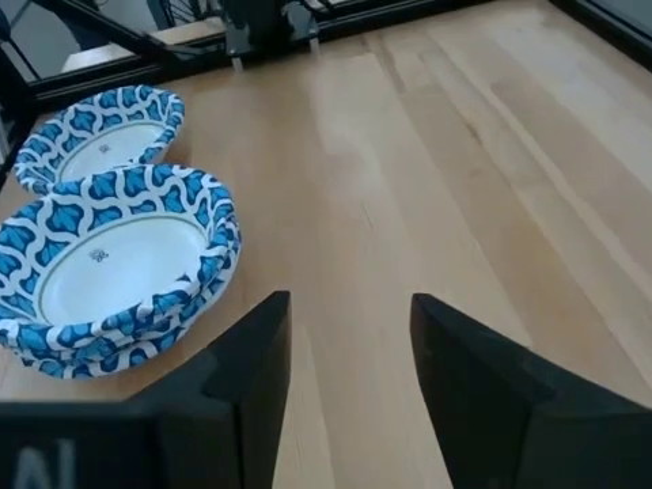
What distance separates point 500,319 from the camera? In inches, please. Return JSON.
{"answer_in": 11.6}

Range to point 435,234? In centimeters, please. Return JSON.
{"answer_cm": 35.3}

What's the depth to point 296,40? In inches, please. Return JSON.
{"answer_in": 23.1}

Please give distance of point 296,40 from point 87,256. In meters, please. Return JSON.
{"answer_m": 0.397}

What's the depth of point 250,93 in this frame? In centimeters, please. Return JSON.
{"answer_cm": 55.0}

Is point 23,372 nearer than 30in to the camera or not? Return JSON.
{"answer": true}

